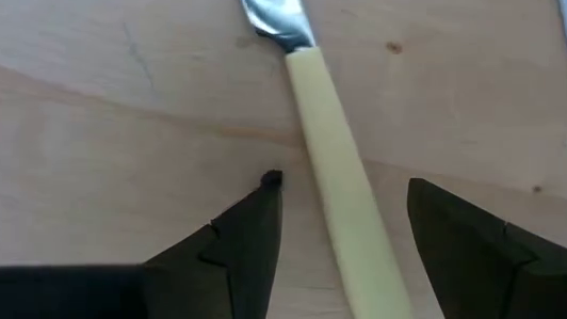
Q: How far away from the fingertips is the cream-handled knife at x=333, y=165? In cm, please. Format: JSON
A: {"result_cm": 0.9}
